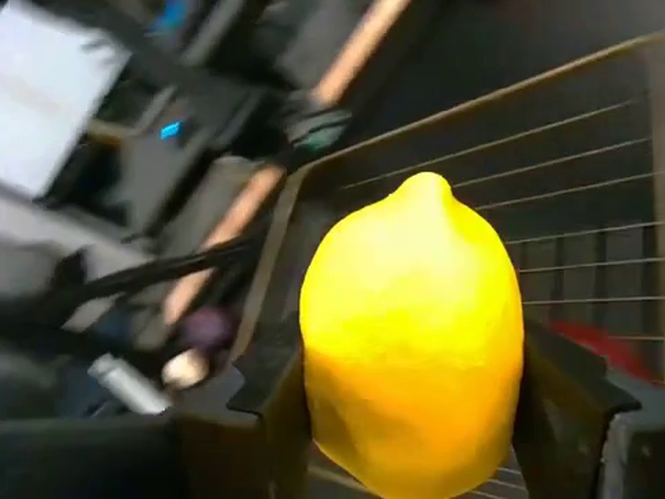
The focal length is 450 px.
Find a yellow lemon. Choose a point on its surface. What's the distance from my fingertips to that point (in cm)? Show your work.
Where the fingertips would meet: pixel (416, 327), depth: about 10.9 cm
Yellow lemon: pixel (414, 333), depth: about 7.7 cm
Ahead = object depth - fingertip depth = 7.7 - 10.9 = -3.2 cm
Right of the fingertips: about -0.3 cm
Down from the fingertips: about -0.4 cm
Total distance = sqrt(ahead^2 + right^2 + down^2) = sqrt((-3.2)^2 + (-0.3)^2 + (-0.4)^2) = 3.2 cm
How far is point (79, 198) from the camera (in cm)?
304.9
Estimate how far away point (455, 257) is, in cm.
7.9
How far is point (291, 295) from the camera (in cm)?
36.5
